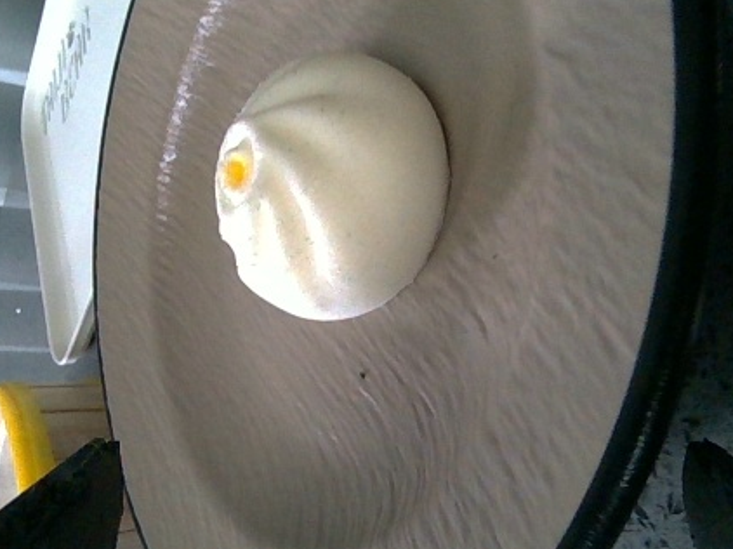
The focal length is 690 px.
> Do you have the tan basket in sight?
No
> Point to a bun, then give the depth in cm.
<332, 188>, 13.2 cm
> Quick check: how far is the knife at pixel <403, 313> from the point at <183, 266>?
There isn't a knife in this view.
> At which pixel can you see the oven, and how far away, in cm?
This image doesn't seem to have an oven in it.
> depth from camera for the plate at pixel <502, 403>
Depth: 11.1 cm.
